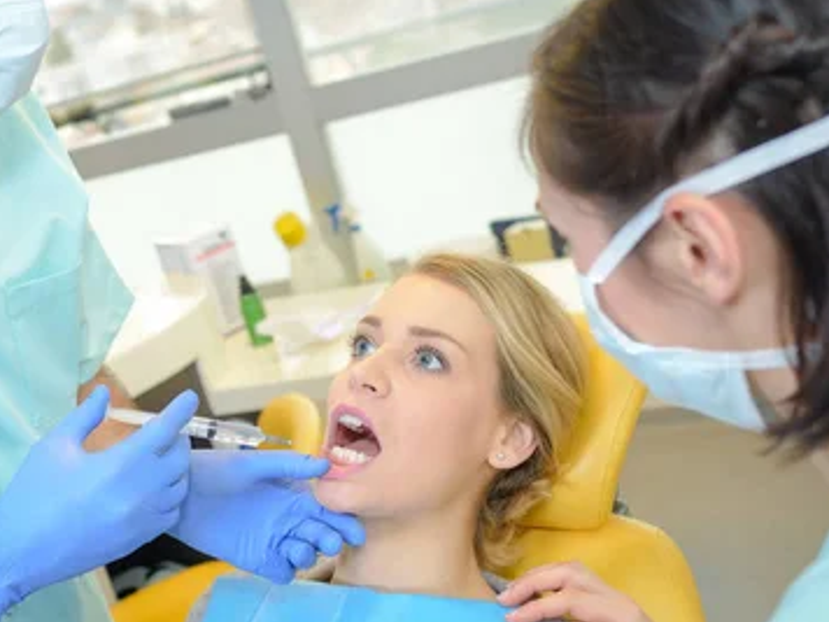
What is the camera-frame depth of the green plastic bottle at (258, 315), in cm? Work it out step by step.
Opposite edges: (244, 275), (261, 345)
True size across the line of sight ≈ 16.8 cm
Apparent size = sqrt((261 - 244)^2 + (345 - 275)^2) = 72 px
Focal length ≈ 1150 px
Depth = focal length * true size / apparent size = 1150 * 16.8 / 72 = 268.3 cm
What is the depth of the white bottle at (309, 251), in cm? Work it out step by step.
Opposite edges: (291, 210), (316, 290)
True size across the line of sight ≈ 20.3 cm
Apparent size = sqrt((316 - 291)^2 + (290 - 210)^2) = 84 px
Depth = focal length * true size / apparent size = 1150 * 20.3 / 84 = 277.9 cm
